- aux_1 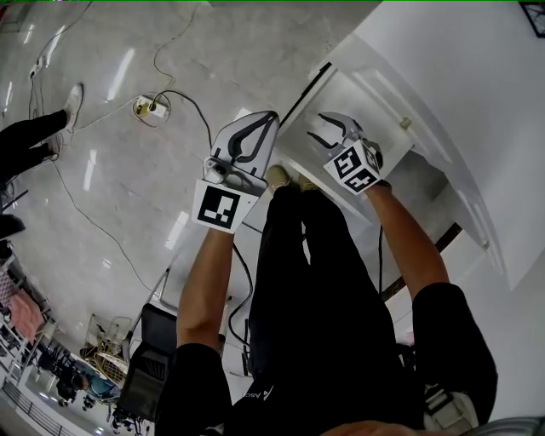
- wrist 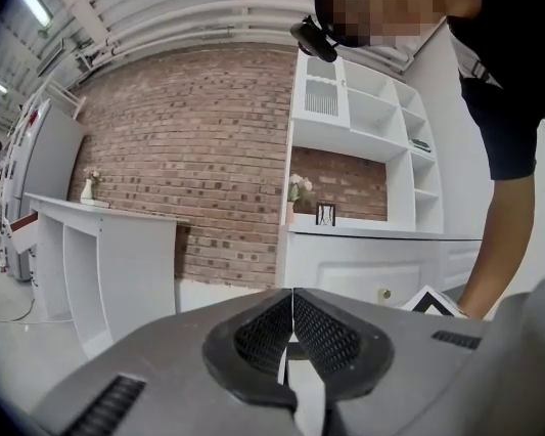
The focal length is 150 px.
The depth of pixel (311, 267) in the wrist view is 0.273 m.
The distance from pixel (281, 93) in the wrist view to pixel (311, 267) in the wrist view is 1.301 m.
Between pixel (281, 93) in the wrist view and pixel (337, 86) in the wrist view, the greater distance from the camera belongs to pixel (281, 93) in the wrist view.
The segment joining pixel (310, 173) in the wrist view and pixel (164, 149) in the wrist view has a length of 1.085 m.
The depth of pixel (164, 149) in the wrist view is 0.984 m.
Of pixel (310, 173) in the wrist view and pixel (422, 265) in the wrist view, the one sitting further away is pixel (310, 173) in the wrist view.
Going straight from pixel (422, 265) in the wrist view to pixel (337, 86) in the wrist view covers 0.978 m.
